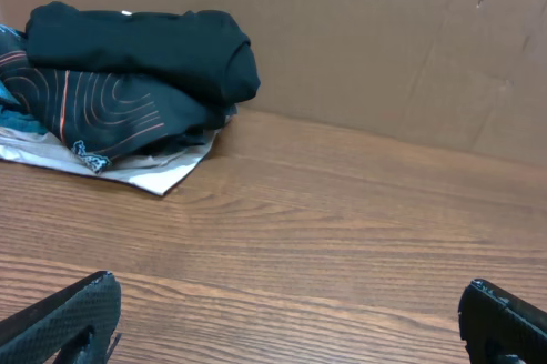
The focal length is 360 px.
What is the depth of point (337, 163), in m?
0.52
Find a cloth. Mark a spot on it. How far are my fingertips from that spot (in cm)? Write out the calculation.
Where the fingertips would meet: at (289, 293), depth ≈ 9.5 cm
Cloth: at (186, 48), depth ≈ 38.4 cm
Forward = object depth − fingertip depth = 38.4 − 9.5 = 28.9 cm
Right of the fingertips ≈ -11.2 cm
Down from the fingertips ≈ -15.9 cm
Straight-line distance = √(forward² + right² + down²) = √(28.9² + (-11.2)² + (-15.9)²) = 34.8 cm
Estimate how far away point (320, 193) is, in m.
0.44
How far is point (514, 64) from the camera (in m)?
0.57
